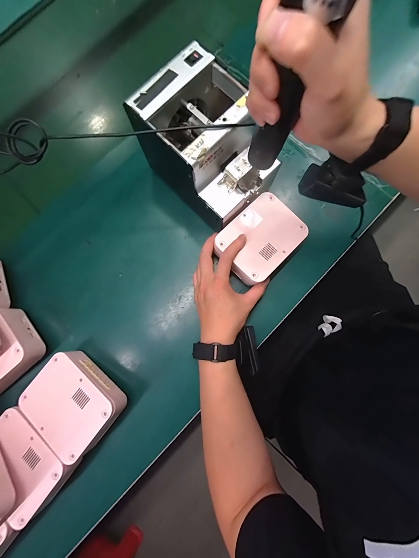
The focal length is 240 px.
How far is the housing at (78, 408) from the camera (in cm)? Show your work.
Opposite edges: (39, 435), (103, 371)
Actual size ≈ 13.3 cm
Size in pixels = sqrt((103 - 39)^2 + (435 - 371)^2) = 91 px
Distance = focal length * actual size / size in pixels = 240 * 13.3 / 91 = 35.1 cm
